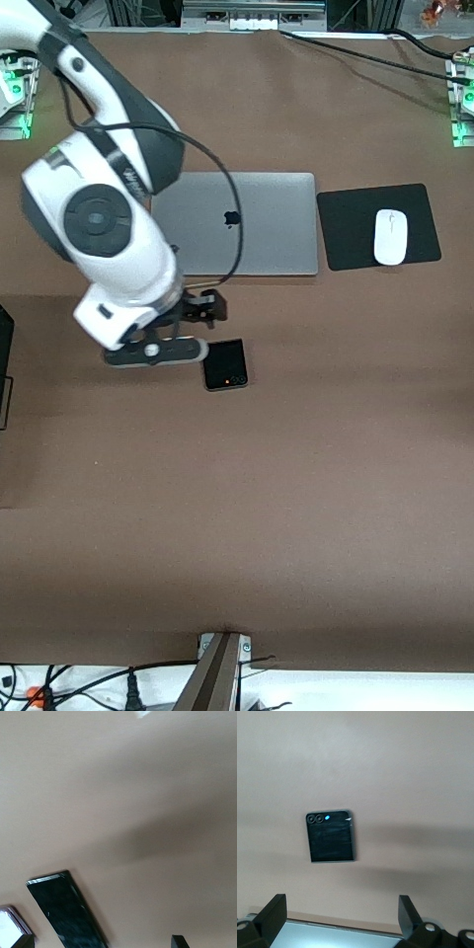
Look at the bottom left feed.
Question: how much do we shift the wrist sideways to center the fingers on the long slim black slab seen at (67, 912)
Tell me briefly.
Answer: Close to 6.4 centimeters to the left.

Question: Which way is the pale lavender-white phone seen at (3, 926) from the fingertips, left or right, and how far? Tell me briefly.
Answer: 18.0 centimeters to the left.

Question: how much further does the gripper need to advance to be level with the long slim black slab seen at (67, 912)
Tell me briefly.
Answer: Close to 17.0 centimeters.

